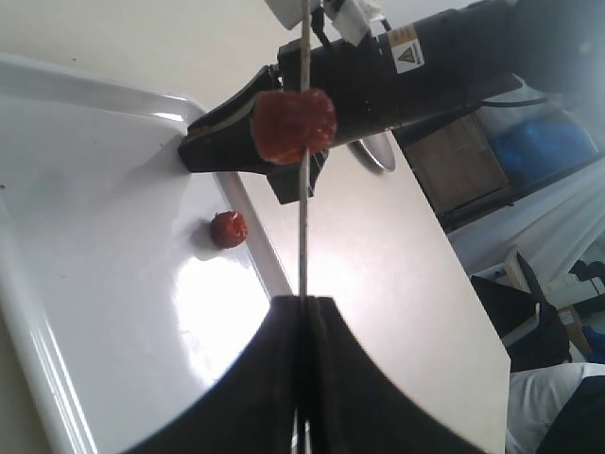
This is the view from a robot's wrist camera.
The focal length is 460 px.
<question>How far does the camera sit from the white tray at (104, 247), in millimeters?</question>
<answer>237 millimetres</answer>
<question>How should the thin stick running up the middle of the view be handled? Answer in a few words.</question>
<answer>Gently, minding any sharp tip.</answer>
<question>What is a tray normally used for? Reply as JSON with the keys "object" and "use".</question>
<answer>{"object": "tray", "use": "holding and carrying items"}</answer>
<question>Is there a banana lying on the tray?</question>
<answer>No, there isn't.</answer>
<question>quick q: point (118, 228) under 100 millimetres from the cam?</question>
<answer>Nope</answer>
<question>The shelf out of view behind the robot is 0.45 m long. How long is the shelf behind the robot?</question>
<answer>The shelf behind the robot is 0.45 m long.</answer>
